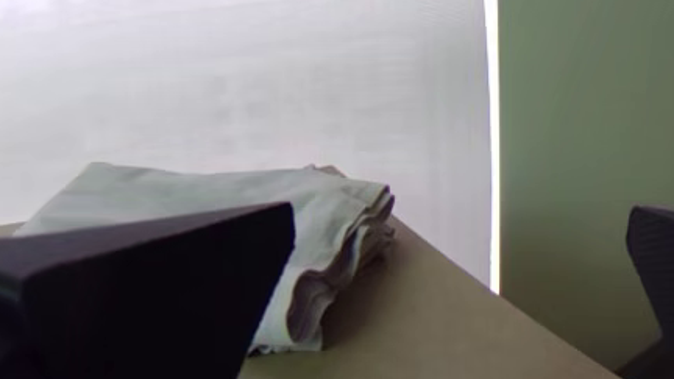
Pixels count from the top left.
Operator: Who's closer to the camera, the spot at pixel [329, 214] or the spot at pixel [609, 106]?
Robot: The spot at pixel [329, 214] is nearer.
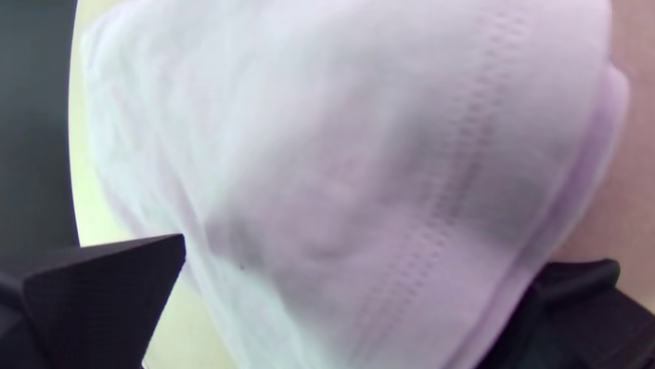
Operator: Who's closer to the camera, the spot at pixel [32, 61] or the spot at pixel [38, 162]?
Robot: The spot at pixel [32, 61] is nearer.
